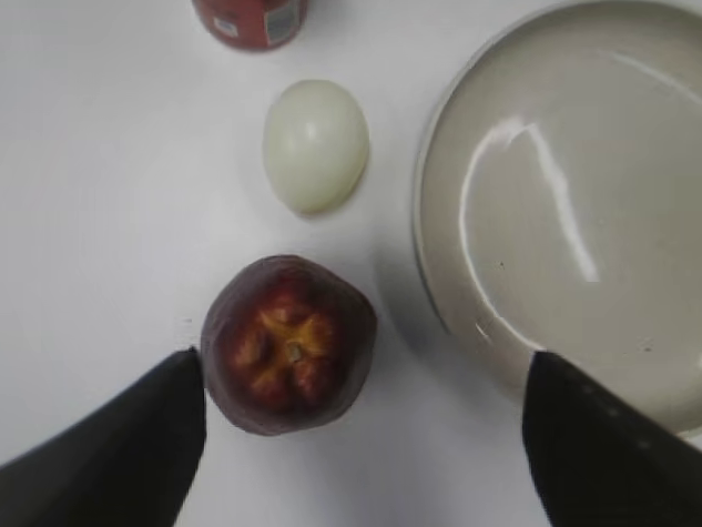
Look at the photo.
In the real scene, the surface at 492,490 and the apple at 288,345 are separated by 14.5cm, point to point.
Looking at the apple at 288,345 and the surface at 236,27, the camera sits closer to the apple at 288,345.
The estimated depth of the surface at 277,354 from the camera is 16.2cm.
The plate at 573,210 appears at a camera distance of 24.4cm.
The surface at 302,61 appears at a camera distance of 24.3cm.
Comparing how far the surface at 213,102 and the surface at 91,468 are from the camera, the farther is the surface at 213,102.
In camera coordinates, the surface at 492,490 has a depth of 25.2cm.
